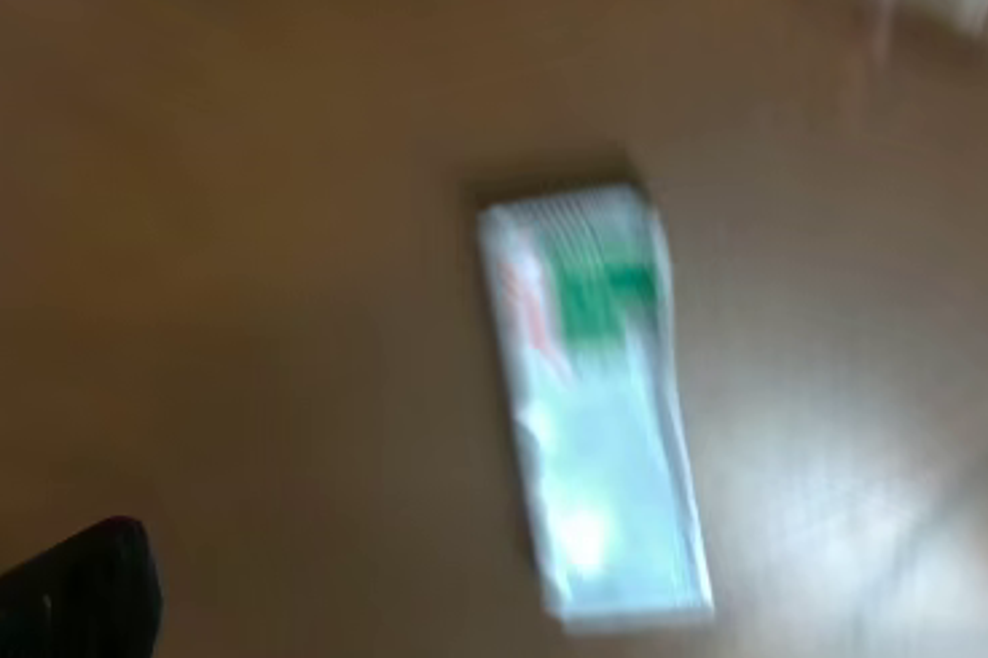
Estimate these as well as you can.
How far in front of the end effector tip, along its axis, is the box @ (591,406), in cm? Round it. 16 centimetres
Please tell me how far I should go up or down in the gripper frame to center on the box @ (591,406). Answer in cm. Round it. down 9 centimetres
